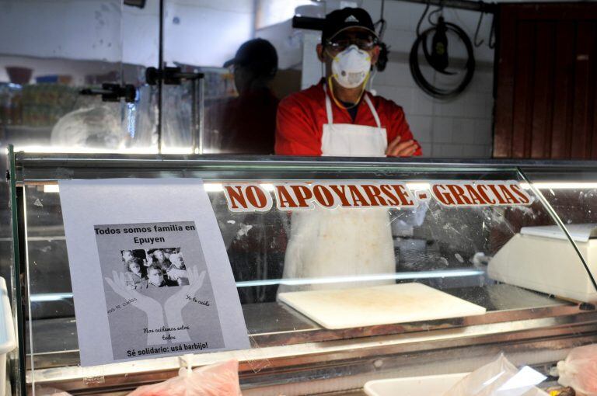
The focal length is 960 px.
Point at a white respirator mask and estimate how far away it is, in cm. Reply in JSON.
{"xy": [351, 67], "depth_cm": 322.2}
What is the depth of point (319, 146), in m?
3.284
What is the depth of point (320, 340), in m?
2.178
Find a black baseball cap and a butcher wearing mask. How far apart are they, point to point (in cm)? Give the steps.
Black baseball cap: at (346, 22), depth ~ 320.5 cm
Butcher wearing mask: at (343, 136), depth ~ 333.3 cm
Offset in the image plane ~ 37.2 cm
Depth offset = 333.3 - 320.5 = 12.8 cm
Straight-line distance = sqrt(offset in the image plane**2 + depth offset**2) = sqrt(37.2**2 + 12.8**2) = 39.3 cm
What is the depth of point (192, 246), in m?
1.970
